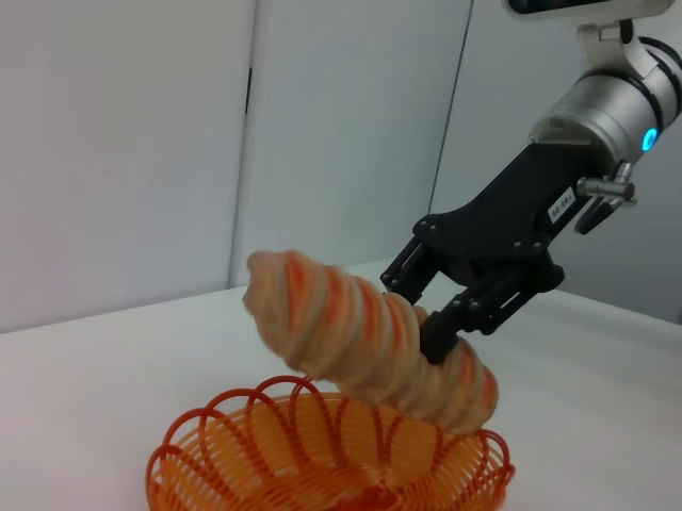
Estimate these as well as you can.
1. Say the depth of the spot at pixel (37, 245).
roughly 46.4 centimeters
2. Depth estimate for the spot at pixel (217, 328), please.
roughly 52.1 centimeters
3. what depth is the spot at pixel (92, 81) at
roughly 46.2 centimeters
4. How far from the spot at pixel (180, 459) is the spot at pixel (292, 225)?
roughly 41.3 centimeters
